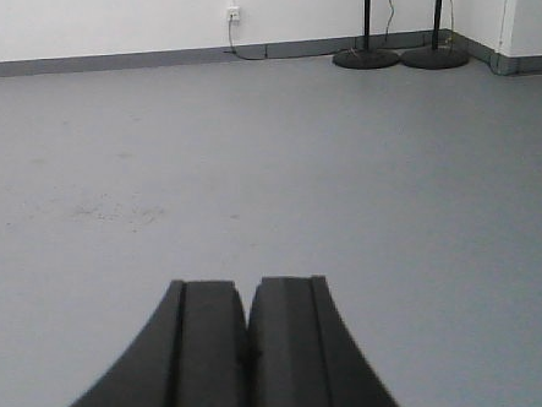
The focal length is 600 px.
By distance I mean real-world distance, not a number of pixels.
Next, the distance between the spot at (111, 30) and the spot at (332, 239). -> Around 2.30 meters
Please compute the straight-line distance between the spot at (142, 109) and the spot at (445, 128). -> Around 1.41 meters
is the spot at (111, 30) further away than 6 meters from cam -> No
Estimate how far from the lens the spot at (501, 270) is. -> Around 1.67 meters
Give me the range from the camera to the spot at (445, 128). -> Around 2.57 meters
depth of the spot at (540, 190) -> Around 2.06 meters
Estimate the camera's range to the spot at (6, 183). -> Around 2.23 meters
